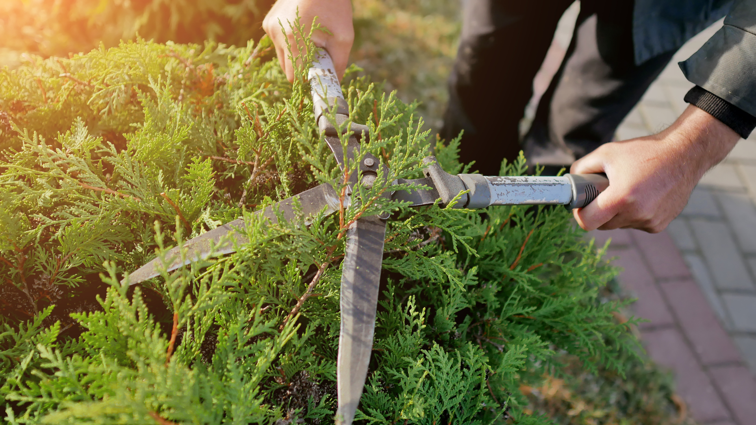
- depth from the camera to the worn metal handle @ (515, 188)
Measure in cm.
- It's roughly 50.7 cm from the lens.
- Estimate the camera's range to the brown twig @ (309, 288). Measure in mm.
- Looks like 453 mm.
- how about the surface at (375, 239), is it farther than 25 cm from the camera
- yes
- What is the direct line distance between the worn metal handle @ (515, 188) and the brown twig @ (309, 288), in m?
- Estimated: 0.237 m.
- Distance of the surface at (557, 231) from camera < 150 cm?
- yes
